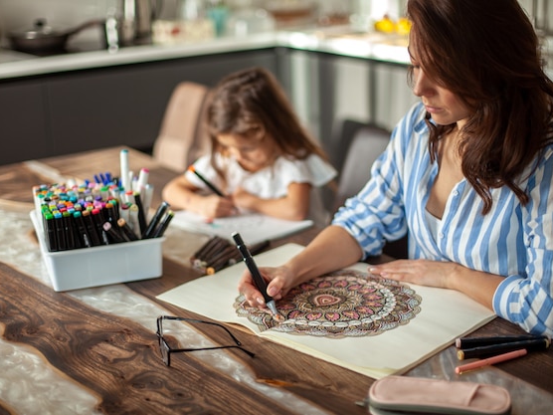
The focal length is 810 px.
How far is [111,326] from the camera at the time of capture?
4.51ft

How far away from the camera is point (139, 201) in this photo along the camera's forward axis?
1586 millimetres

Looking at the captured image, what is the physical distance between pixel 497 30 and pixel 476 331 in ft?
1.63

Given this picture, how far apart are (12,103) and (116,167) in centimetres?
114

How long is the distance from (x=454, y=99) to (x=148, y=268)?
2.15 ft

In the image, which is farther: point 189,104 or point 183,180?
point 189,104

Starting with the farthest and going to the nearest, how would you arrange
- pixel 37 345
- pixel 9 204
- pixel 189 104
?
pixel 189 104 → pixel 9 204 → pixel 37 345

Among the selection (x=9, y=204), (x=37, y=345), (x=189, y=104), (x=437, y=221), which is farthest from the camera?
(x=189, y=104)

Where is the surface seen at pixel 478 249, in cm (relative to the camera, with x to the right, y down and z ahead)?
(37, 8, 149)

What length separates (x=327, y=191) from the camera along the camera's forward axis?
297 centimetres

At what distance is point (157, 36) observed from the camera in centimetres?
373

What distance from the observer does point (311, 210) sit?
2276 mm

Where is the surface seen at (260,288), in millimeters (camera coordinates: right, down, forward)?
(-29, 144, 1449)

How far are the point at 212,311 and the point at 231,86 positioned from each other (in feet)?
3.11

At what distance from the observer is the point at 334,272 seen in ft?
5.17

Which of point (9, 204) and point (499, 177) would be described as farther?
point (9, 204)

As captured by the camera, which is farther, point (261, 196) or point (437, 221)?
point (261, 196)

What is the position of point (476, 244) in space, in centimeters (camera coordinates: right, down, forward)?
(37, 7, 150)

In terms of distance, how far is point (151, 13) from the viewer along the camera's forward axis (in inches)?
152

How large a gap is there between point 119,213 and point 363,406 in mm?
665

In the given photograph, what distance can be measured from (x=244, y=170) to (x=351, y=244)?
0.70 metres

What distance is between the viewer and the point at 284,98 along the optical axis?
7.33 ft

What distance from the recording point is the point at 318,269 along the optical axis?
5.09 feet
